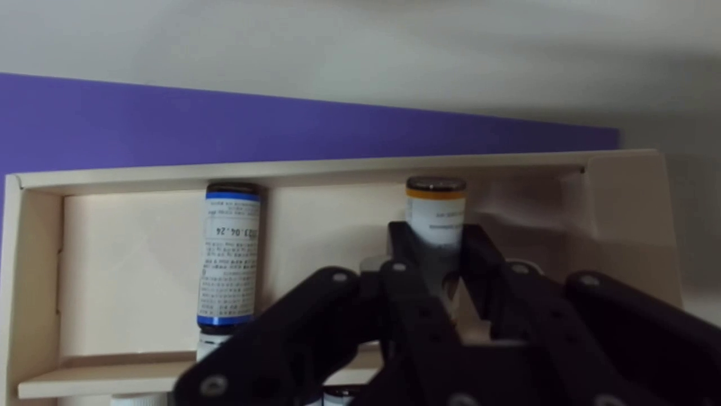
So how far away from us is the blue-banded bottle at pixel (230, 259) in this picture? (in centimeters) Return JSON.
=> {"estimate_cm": 17.5}
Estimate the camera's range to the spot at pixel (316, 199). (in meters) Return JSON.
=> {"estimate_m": 0.200}
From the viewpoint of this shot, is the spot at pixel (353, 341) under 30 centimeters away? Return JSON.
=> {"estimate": true}
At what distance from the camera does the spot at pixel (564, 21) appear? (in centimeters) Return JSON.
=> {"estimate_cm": 22.2}
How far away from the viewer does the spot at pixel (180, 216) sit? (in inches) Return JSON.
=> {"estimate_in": 7.7}
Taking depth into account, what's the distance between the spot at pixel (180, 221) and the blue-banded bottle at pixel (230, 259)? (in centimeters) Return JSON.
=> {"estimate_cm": 4.0}
